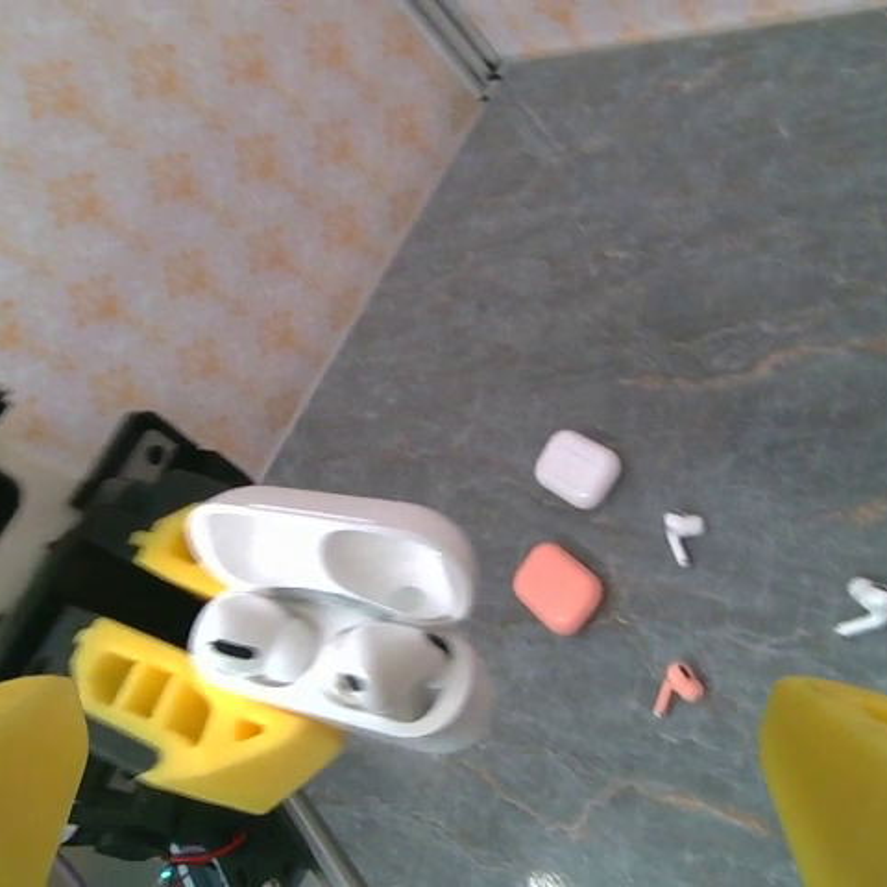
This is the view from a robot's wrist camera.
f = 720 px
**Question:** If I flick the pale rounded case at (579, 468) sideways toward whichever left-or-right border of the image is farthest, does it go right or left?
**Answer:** left

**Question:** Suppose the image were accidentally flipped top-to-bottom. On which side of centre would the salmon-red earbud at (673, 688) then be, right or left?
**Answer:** right

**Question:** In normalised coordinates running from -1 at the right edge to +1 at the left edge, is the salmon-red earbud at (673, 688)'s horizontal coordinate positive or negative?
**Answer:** negative

